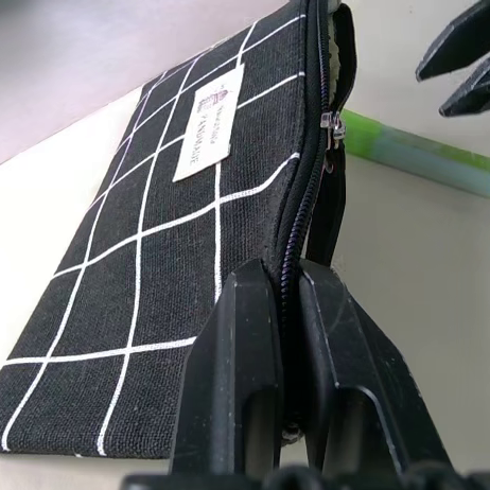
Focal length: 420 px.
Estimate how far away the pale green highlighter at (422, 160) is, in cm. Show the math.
Real span ≈ 2.0 cm
Endpoints: (417, 175), (429, 140)
Apparent span = √((429 − 417)² + (175 − 140)²) = 37 px
Distance = focal length × real span / apparent span = 420 × 2.0 / 37 = 22.7 cm
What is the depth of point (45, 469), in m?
0.13
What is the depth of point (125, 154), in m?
0.22
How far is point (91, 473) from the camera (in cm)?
13.1
